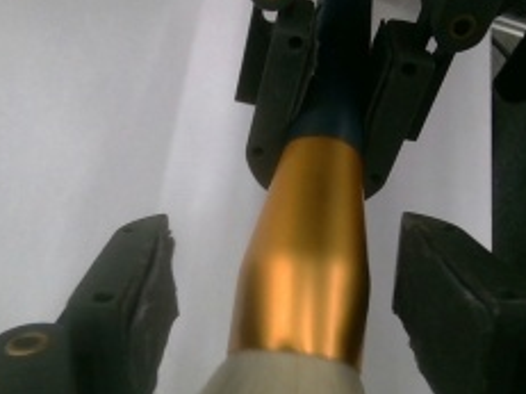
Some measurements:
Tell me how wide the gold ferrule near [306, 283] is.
around 2.1 cm
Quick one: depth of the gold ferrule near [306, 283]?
around 8.5 cm
